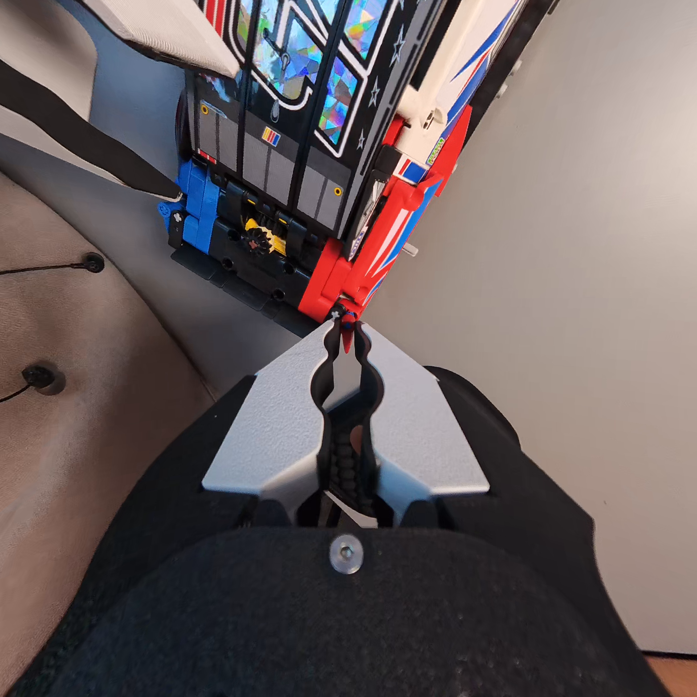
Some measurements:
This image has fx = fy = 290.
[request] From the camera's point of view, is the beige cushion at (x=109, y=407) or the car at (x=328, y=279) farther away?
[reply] beige cushion
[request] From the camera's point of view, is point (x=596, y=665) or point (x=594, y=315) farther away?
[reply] point (x=594, y=315)
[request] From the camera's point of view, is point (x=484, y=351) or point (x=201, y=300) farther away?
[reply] point (x=201, y=300)
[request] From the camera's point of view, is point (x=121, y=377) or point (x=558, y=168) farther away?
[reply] point (x=121, y=377)
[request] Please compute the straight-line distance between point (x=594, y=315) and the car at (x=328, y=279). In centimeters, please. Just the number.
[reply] 14.9
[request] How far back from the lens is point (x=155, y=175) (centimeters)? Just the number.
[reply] 13.3
